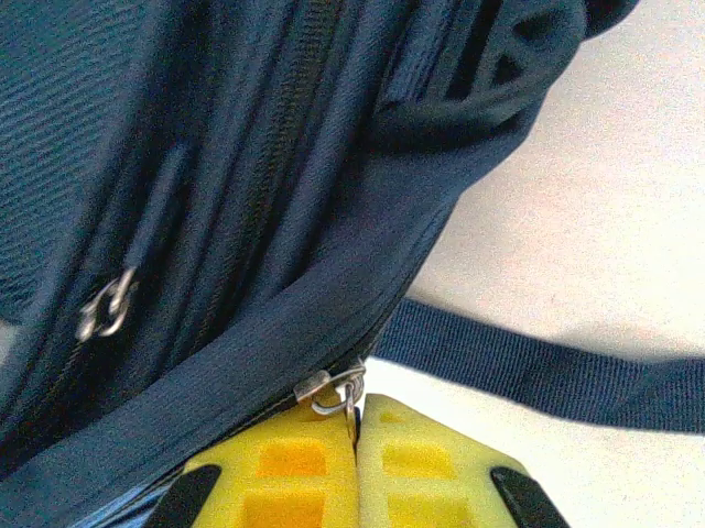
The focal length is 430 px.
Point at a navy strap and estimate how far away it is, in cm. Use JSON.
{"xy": [571, 384], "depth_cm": 14.2}
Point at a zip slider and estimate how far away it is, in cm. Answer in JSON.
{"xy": [348, 382], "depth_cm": 8.9}
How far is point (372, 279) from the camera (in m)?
0.085
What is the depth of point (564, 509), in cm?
14.8
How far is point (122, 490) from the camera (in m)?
0.075
